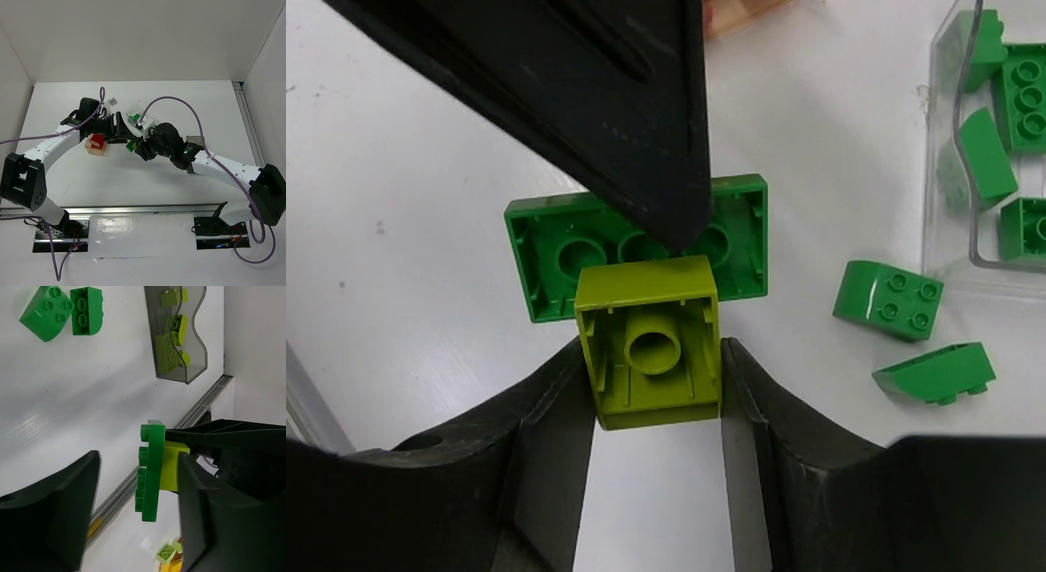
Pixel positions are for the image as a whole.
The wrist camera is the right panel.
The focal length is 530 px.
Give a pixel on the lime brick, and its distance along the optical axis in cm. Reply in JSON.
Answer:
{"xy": [648, 312], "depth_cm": 12.3}

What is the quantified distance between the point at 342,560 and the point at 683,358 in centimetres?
9.4

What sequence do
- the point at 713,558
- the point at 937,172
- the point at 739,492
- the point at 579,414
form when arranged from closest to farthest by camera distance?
1. the point at 739,492
2. the point at 579,414
3. the point at 713,558
4. the point at 937,172

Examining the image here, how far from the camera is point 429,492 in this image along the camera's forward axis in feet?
0.16

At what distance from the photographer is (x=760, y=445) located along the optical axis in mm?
74

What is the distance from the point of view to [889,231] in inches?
11.60

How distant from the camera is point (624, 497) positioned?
0.934 ft

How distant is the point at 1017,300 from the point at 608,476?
0.24 meters

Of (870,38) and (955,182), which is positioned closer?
(955,182)

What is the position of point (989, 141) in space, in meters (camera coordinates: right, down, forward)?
(0.166, -0.074, 0.263)

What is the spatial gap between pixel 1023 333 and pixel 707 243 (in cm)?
23.5

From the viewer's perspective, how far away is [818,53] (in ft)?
1.04

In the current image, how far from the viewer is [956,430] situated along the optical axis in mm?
274

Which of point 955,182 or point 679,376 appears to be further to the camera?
point 955,182

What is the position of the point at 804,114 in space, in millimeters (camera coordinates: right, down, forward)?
(83, -103, 311)

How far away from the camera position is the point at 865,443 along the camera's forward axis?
7.6 centimetres

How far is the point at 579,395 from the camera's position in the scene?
11.7 centimetres

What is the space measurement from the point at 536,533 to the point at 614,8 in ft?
0.29
